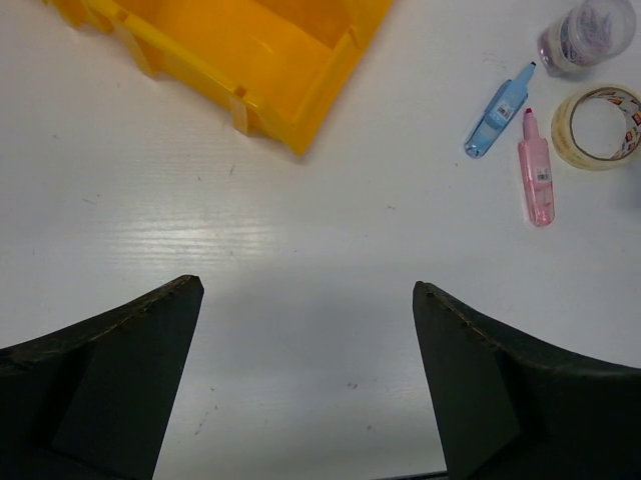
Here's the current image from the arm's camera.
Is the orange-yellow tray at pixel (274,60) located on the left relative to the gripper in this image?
Yes.

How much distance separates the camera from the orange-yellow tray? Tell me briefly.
Approximately 0.342 metres.

